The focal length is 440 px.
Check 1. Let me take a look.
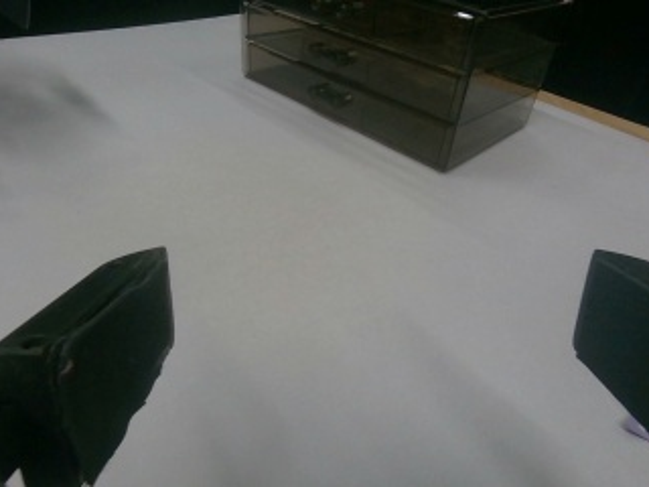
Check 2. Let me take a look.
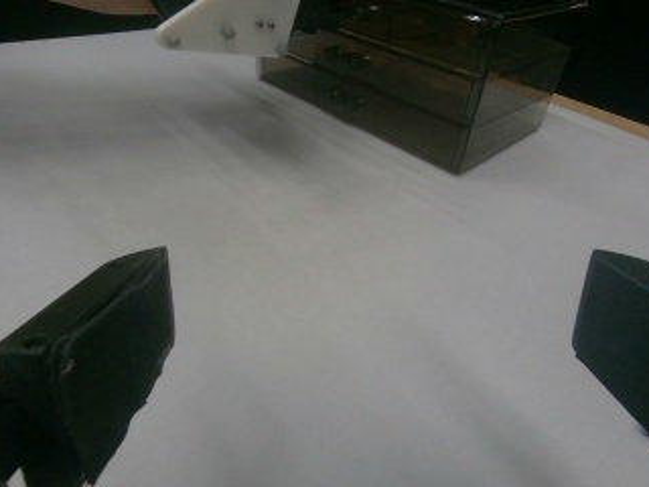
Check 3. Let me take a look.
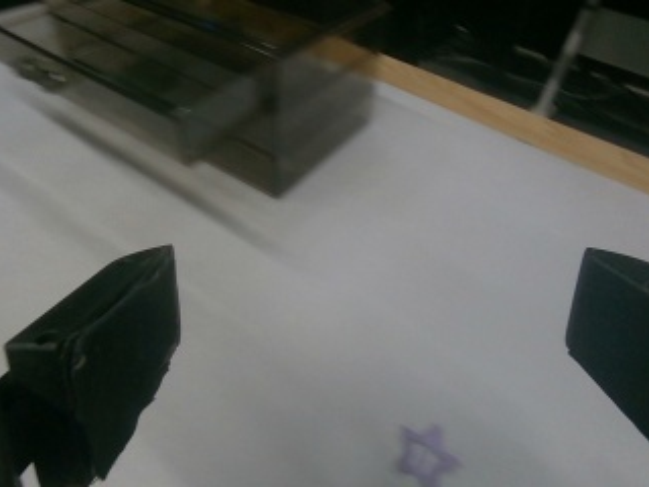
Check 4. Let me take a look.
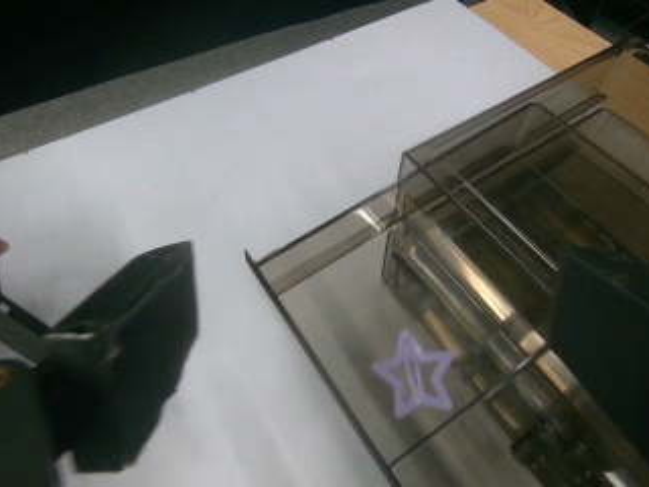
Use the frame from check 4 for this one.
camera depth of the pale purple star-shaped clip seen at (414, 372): 22.0 cm
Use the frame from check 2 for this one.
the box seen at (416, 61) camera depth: 29.7 cm
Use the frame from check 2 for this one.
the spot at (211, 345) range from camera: 18.9 cm
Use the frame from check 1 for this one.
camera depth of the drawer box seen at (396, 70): 30.2 cm
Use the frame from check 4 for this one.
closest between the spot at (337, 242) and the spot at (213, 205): the spot at (337, 242)
